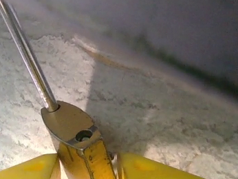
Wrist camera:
Operator: The padlock at 83,151 — depth? Tell me briefly.
Robot: That's 0.082 m.
Operator: What planar move lines the claw up with the padlock at 83,151, no forward motion? Tell me briefly.
Robot: 0.001 m to the left and 0.013 m up should do it.
